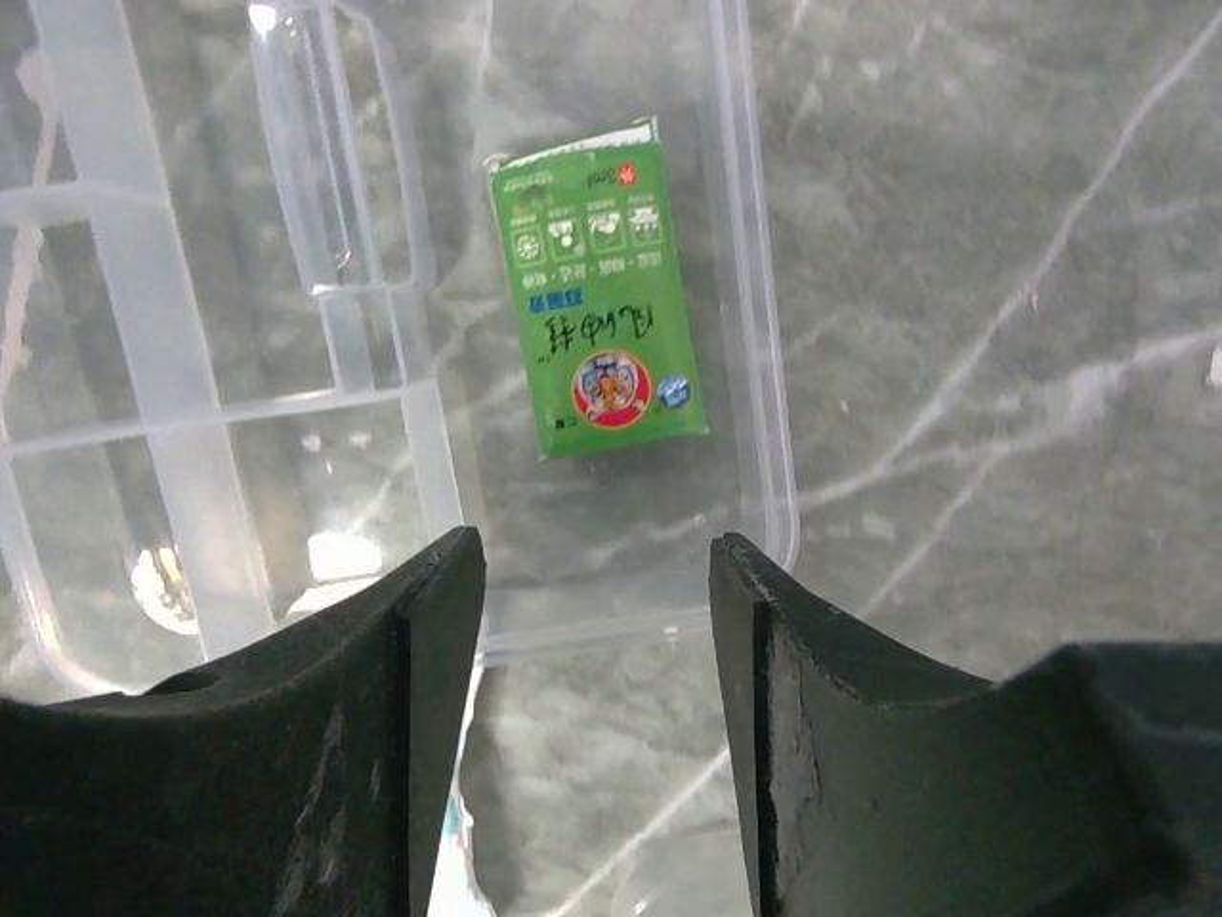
i need the depth for the green packet
Answer:
13.8 centimetres
Whats the length of the green packet
Answer:
5.6 centimetres
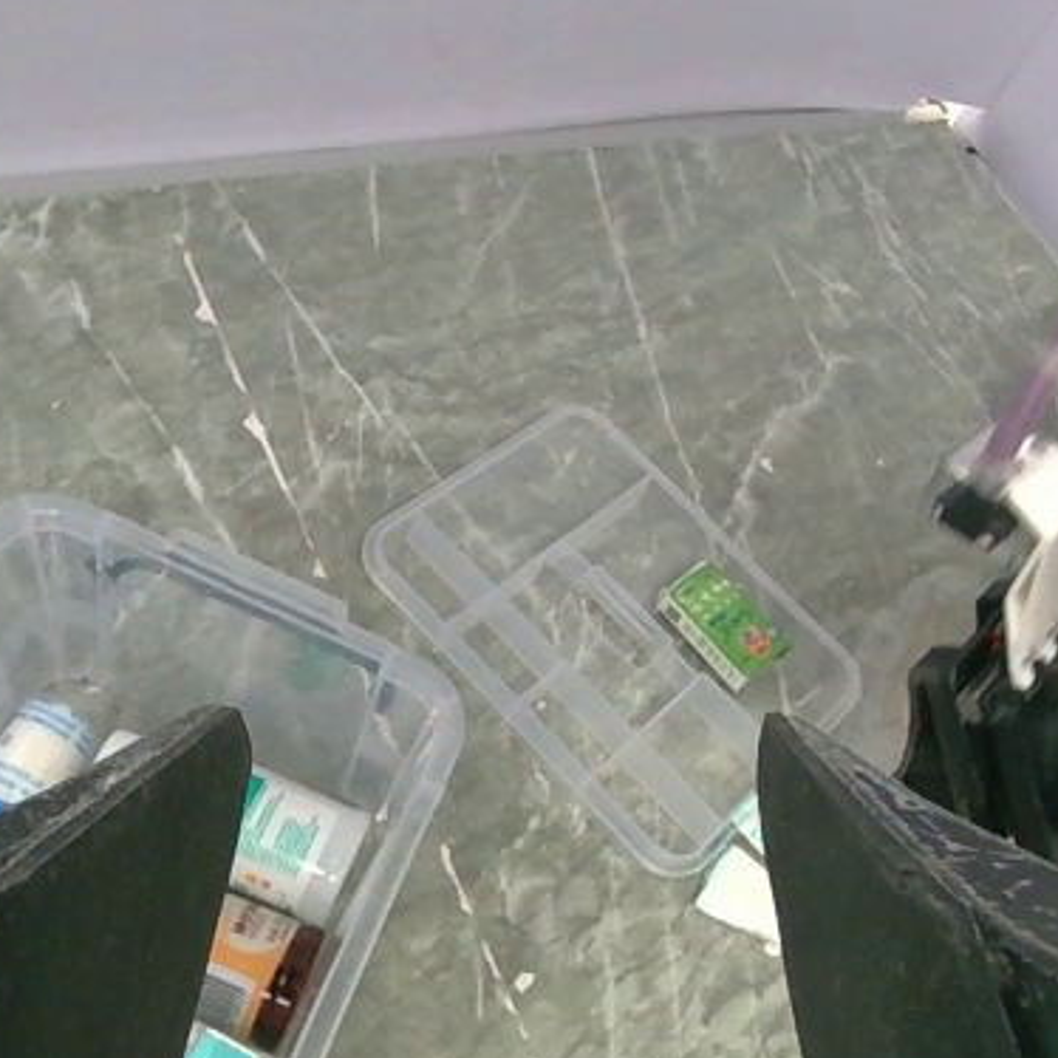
i need the depth for the small green box at pixel (736, 640)
Answer:
54.3 centimetres
Whats the length of the small green box at pixel (736, 640)
Answer:
6.0 centimetres
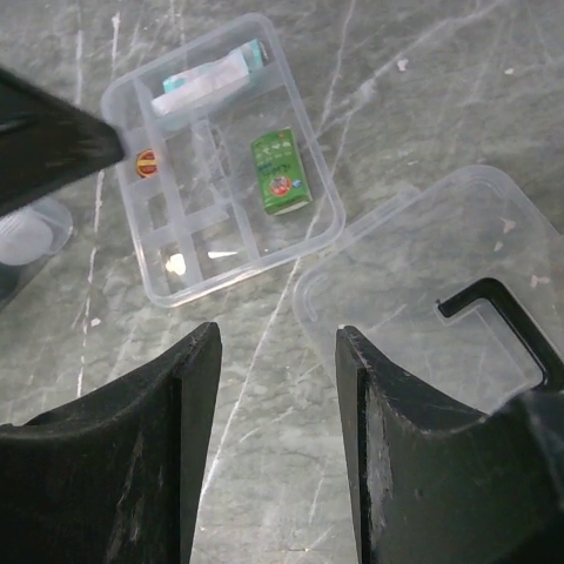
i need the depth for the black handle
Answer:
28.3 centimetres
